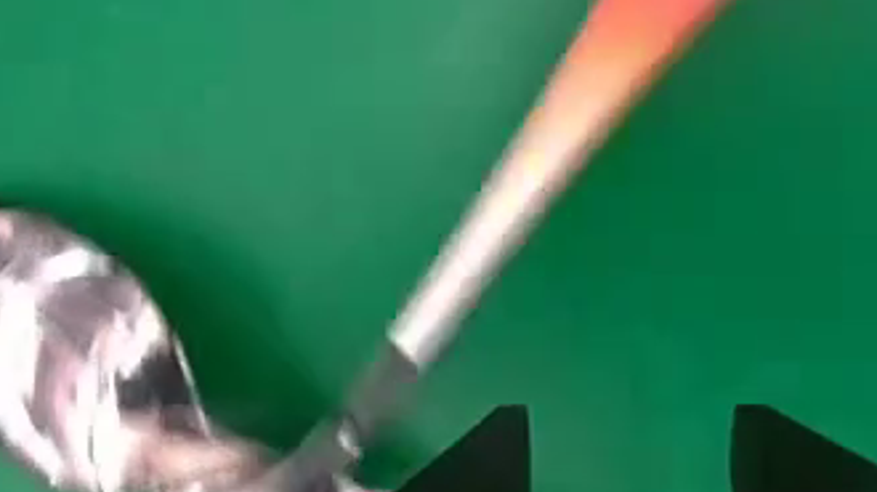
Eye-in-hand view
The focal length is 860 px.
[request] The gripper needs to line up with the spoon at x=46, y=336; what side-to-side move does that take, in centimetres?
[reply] Maybe 9.5 cm left.
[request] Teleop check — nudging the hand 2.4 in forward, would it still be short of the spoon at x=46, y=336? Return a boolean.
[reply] false
